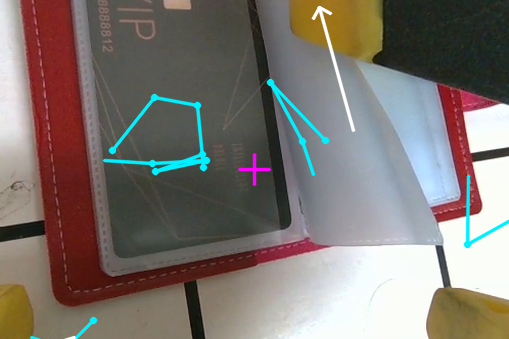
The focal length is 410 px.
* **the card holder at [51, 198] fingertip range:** 5 cm
